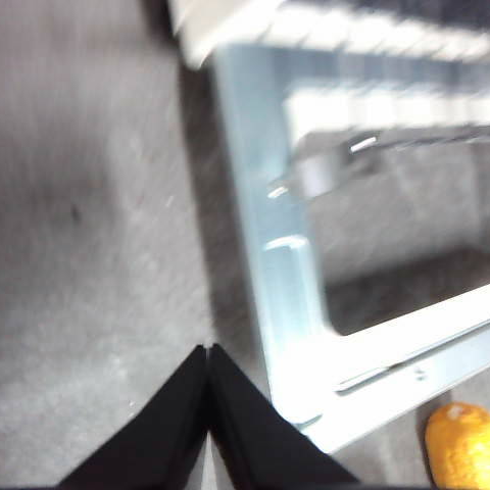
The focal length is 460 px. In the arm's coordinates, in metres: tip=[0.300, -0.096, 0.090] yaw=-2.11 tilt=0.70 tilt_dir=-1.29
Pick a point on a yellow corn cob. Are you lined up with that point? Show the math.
Yellow corn cob: at (467, 445)
Spot straight below the gripper: (121, 340)
Offset right in the picture ≈ 0.194 m
Offset up in the picture ≈ -0.062 m
Picture right, in the arm's axes = (cos(yaw), sin(yaw)) = (cos(-2.11), sin(-2.11)) = (-0.513, -0.858)
Picture up, in the arm's axes = (-sin(yaw), cos(yaw)) = (0.858, -0.513)
Move = offset right × picture right + offset up × picture up = 0.194 × (-0.513, -0.858) + (-0.062) × (0.858, -0.513) = (-0.153, -0.135) m
Goal = tip + move = (0.300, -0.096) + (-0.153, -0.135) = (0.147, -0.231) m
Distance to move = √((-0.153)² + (-0.135)²) = 0.204 m
Lined up (within 0.02 m)? 0.204 ≥ 0.02, so no
